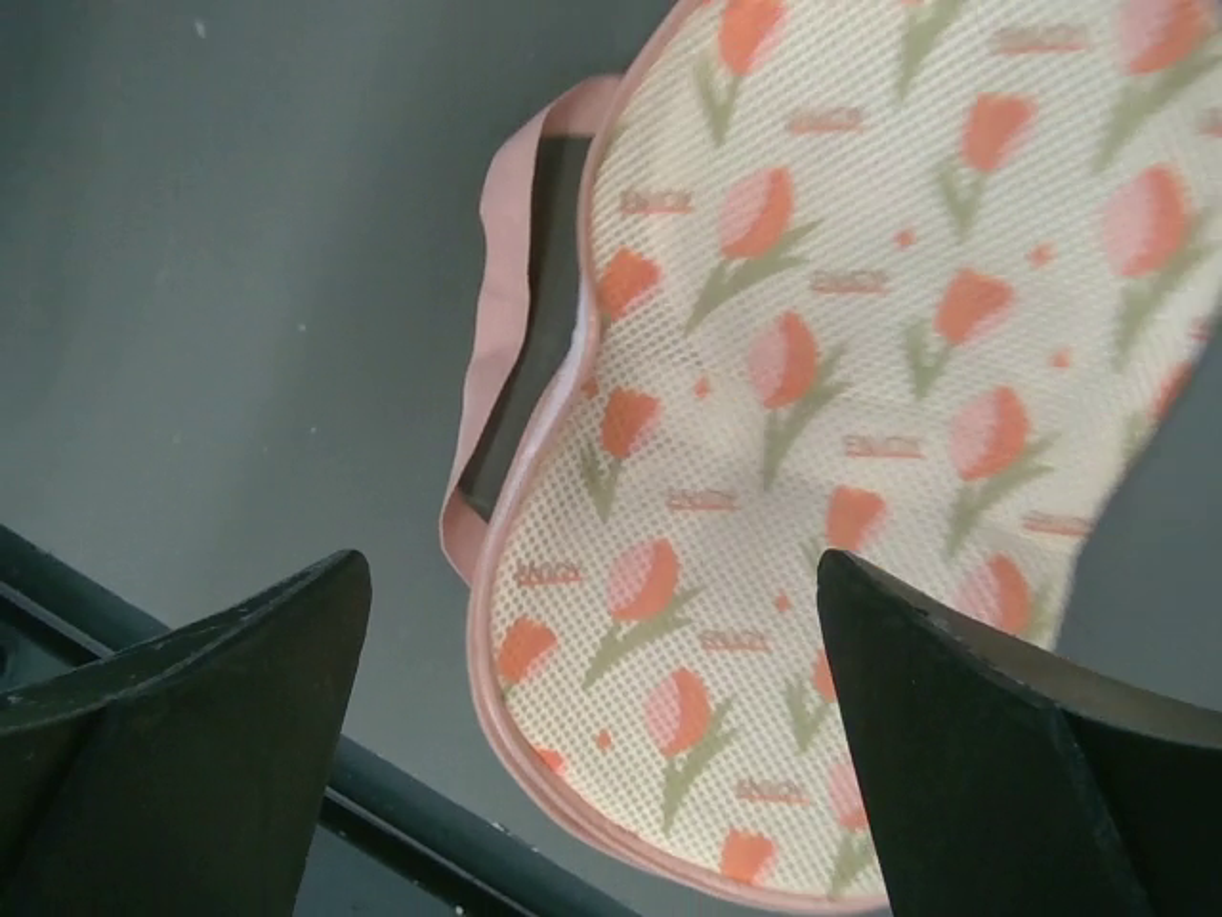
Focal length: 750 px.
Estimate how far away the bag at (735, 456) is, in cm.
24.3
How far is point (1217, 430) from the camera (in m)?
0.237
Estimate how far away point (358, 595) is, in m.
0.141
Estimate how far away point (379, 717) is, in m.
0.301
